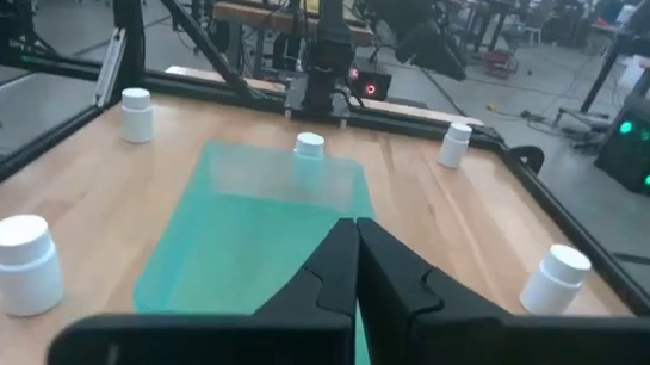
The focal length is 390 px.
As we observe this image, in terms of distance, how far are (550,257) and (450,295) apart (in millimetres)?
370

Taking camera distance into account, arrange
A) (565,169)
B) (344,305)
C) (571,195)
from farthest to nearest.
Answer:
(565,169) > (571,195) > (344,305)

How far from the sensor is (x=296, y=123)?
0.711 metres

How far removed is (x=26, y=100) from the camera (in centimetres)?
222.2

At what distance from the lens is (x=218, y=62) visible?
69.0cm

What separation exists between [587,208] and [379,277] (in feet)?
9.806

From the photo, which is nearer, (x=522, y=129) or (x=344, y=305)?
(x=344, y=305)

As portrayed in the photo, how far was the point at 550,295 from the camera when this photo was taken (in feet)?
1.233

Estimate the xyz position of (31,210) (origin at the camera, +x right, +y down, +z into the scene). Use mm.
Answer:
(-300, 29, 380)

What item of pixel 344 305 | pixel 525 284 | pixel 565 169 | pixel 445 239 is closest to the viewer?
pixel 344 305

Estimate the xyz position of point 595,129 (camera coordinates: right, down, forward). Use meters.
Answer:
(2.529, -0.497, 3.666)

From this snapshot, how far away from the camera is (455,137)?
0.657 meters

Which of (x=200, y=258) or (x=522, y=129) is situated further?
(x=522, y=129)

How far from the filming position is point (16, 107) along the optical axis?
2.112 meters

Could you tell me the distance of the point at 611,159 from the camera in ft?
10.537

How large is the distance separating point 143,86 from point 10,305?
51.5 cm

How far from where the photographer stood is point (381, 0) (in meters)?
0.518

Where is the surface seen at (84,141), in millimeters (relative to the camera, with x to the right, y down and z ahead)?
(-332, -57, 516)

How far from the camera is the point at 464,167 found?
2.237ft

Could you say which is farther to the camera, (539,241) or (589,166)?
(589,166)

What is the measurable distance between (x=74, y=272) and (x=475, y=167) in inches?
24.18

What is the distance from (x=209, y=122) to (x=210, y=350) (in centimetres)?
65.1

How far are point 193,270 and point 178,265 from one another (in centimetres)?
1.8
